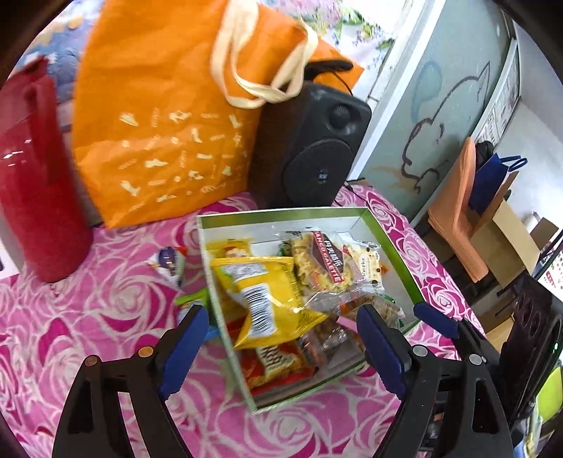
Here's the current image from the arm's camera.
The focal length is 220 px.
<question>Pixel <144, 107> or pixel <128, 280>: which one is farther away from the camera? Use a full sentence.</question>
<answer>Between pixel <144, 107> and pixel <128, 280>, the greater distance from the camera belongs to pixel <128, 280>.</answer>
<question>depth check: pixel <280, 326> vs pixel <372, 134>, which is farther
Use a full sentence.</question>
<answer>In this photo, of pixel <280, 326> and pixel <372, 134>, the more distant one is pixel <372, 134>.</answer>
<question>Checking: how far is pixel <186, 285> from my camera right now? A rough figure will do. Use a full sentence.</question>
<answer>The z-distance from the camera to pixel <186, 285> is 25cm.</answer>
<question>Report the depth value at pixel <113, 141>. A rough figure will do. Use a full sentence.</question>
<answer>In camera coordinates, pixel <113, 141> has a depth of 16cm.</answer>
<question>How far does pixel <138, 226> lie from the point of view of this shot? A rough figure will do. Use a full sentence.</question>
<answer>From the viewpoint of this photo, pixel <138, 226> is 27cm away.</answer>
<question>Measure the straight-line distance from pixel <186, 285> to pixel <113, 141>. A rough figure will do. Use a full sentence.</question>
<answer>The 3D distance between pixel <186, 285> and pixel <113, 141> comes to 19cm.</answer>
<question>Estimate the distance that separates pixel <280, 326> and pixel <128, 280>. A rough figure will do. Use a full sentence.</question>
<answer>The 3D distance between pixel <280, 326> and pixel <128, 280> comes to 20cm.</answer>
